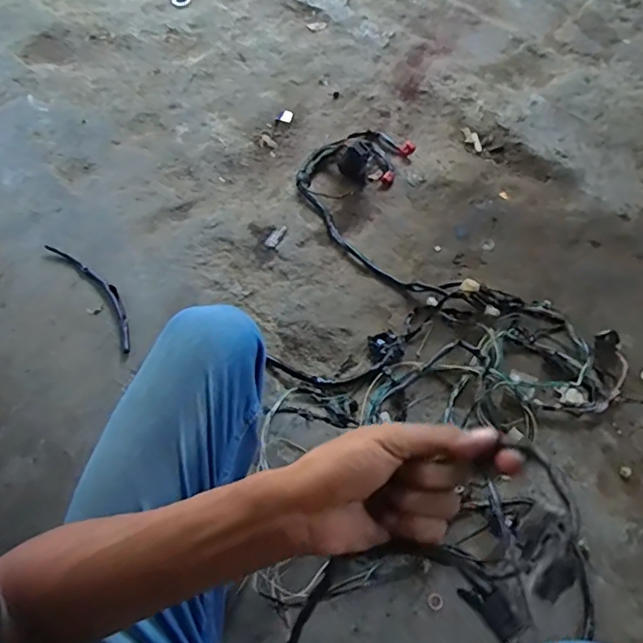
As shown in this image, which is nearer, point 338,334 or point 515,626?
point 515,626

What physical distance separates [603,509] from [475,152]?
73.9cm

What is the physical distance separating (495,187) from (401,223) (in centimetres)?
22.0

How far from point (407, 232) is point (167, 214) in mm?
460

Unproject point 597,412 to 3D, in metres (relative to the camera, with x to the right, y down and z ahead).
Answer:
(0.441, 0.146, 0.896)

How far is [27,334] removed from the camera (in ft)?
3.12

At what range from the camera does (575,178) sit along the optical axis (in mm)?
1132

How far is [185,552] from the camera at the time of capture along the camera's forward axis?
371 mm

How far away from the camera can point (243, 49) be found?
1.31 metres

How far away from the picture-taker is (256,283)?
3.317 feet

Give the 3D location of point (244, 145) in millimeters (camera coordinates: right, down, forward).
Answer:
(-162, -371, 1185)

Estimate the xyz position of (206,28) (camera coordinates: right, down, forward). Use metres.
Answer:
(-0.274, -0.699, 1.338)

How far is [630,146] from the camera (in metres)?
1.17

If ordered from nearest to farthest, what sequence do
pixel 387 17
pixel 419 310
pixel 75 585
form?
pixel 75 585 → pixel 419 310 → pixel 387 17

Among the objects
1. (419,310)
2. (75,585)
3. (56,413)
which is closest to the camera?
(75,585)

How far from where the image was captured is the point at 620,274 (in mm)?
1036

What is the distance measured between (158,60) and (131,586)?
3.982ft

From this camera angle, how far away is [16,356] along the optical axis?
928 millimetres

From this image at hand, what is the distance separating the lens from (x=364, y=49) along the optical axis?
4.272 ft

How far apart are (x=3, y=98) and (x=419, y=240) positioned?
0.94 m

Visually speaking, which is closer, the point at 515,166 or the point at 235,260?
the point at 235,260

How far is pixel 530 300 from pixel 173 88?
0.89 m

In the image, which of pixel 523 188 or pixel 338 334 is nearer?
pixel 338 334
